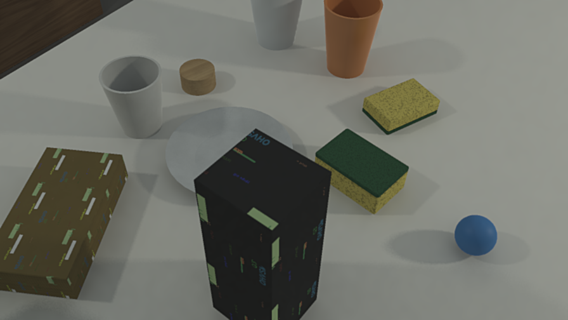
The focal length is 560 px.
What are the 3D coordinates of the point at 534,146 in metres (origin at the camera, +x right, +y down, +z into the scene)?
(0.319, -0.017, 0.708)

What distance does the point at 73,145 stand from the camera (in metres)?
0.69

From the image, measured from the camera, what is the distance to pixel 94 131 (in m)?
0.71

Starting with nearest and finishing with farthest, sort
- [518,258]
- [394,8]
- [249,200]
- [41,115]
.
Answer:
[249,200], [518,258], [41,115], [394,8]

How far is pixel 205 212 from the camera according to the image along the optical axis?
42.8 cm

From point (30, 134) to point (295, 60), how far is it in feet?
1.24

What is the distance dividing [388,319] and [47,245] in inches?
13.49

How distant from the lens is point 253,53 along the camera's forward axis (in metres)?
0.83

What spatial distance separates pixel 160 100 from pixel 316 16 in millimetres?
339

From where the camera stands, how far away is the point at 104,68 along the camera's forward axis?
26.26 inches

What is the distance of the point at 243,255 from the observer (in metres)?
0.43

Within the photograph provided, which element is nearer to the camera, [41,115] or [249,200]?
[249,200]

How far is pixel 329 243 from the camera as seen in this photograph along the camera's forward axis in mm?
602

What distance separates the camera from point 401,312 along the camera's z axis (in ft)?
1.79

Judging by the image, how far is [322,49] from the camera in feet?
2.76

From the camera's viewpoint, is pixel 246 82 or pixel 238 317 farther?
pixel 246 82

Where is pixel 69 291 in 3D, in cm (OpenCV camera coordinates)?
(-20.8, 12.8, 54.0)

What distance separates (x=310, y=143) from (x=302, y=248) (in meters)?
0.28

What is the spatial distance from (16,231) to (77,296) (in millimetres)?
91

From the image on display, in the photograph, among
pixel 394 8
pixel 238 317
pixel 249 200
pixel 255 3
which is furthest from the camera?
pixel 394 8

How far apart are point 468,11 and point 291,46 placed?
12.26 inches

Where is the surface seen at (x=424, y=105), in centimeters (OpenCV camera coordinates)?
(18.2, -7.0, 72.2)

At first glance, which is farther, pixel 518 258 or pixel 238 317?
pixel 518 258
